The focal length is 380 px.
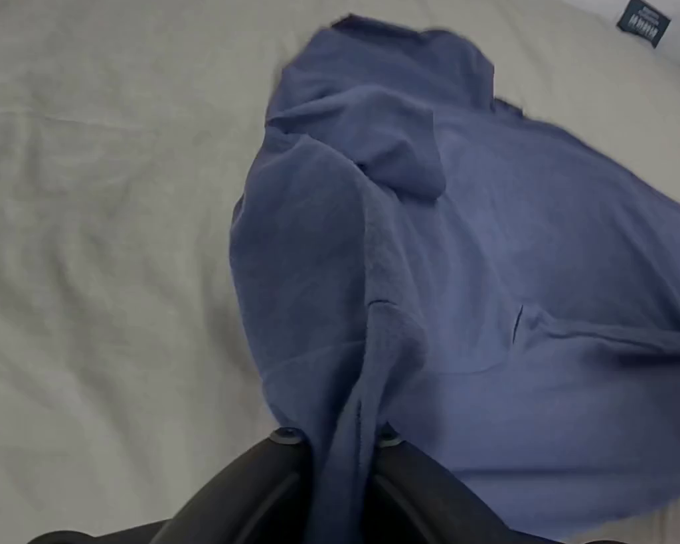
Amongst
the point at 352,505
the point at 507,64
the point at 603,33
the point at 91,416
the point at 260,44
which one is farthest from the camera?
the point at 603,33

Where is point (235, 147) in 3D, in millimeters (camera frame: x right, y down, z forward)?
(-79, -93, 268)

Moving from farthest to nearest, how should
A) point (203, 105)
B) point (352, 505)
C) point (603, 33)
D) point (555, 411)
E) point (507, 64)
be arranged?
point (603, 33) > point (507, 64) > point (203, 105) > point (555, 411) > point (352, 505)

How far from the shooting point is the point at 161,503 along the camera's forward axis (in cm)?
16.2

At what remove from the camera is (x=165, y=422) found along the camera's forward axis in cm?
18.1

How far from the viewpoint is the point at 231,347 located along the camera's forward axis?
20.7cm

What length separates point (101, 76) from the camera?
11.17 inches

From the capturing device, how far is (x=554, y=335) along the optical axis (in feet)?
0.733

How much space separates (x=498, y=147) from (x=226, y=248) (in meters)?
0.237

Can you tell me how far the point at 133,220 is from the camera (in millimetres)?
229

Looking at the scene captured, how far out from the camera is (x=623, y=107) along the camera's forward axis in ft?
1.422

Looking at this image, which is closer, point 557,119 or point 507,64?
point 557,119

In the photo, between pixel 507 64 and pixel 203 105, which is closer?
pixel 203 105

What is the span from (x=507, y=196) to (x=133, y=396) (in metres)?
0.291

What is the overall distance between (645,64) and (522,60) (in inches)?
21.14

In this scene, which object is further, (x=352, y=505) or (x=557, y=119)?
(x=557, y=119)

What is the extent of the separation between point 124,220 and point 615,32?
1142mm

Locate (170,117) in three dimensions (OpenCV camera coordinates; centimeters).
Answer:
(-14.0, -12.5, 27.3)

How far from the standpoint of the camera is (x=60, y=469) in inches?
6.15

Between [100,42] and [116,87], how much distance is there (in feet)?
0.334

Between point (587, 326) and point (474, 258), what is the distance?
9.9cm

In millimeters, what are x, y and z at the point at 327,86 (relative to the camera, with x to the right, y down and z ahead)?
(-10, -153, 288)

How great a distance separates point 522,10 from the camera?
1.794 ft
